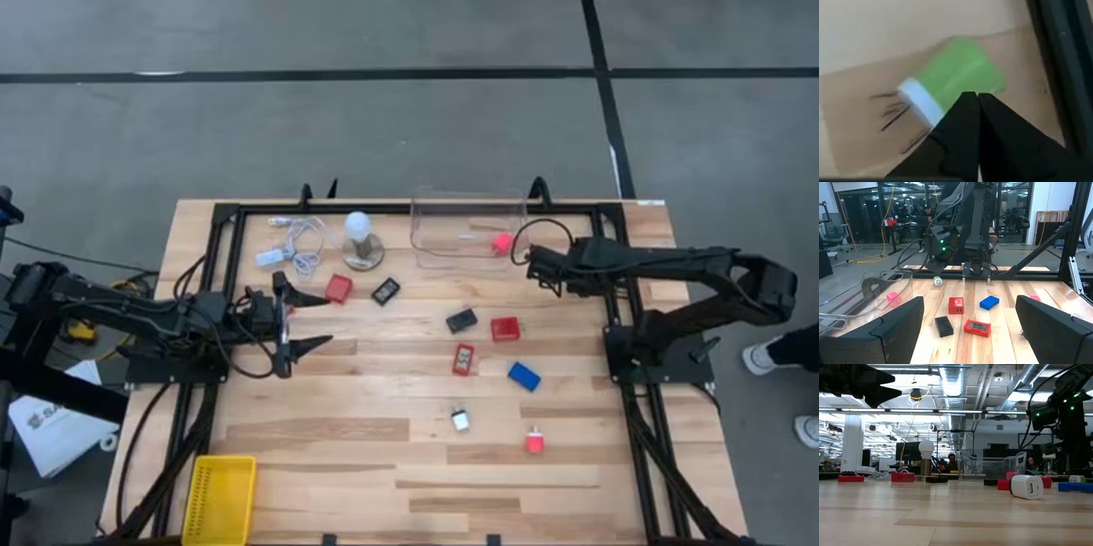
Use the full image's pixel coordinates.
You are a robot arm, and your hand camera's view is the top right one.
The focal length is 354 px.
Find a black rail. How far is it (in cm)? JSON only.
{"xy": [1064, 13], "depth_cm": 16.3}
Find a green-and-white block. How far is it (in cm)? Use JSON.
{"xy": [947, 77], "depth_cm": 15.6}
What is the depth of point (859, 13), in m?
0.156
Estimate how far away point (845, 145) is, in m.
0.148
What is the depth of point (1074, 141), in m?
0.165
